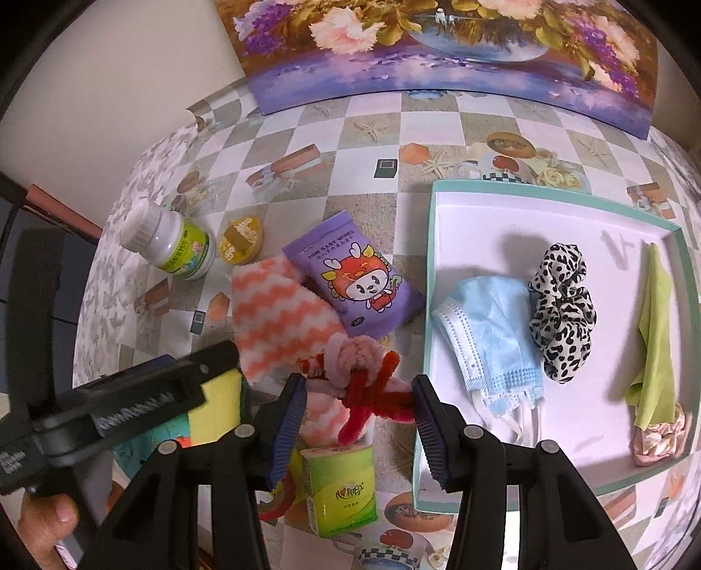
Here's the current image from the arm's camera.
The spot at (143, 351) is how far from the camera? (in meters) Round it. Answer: About 0.27 meters.
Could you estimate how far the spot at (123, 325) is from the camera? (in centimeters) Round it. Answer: Roughly 30 centimeters from the viewpoint.
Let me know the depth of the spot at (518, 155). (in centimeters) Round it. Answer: 20 centimeters from the camera.
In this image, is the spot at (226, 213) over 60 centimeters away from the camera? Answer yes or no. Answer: No
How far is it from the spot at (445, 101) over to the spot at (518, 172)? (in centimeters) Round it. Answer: It's about 13 centimeters.
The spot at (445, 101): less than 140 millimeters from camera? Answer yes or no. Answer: No
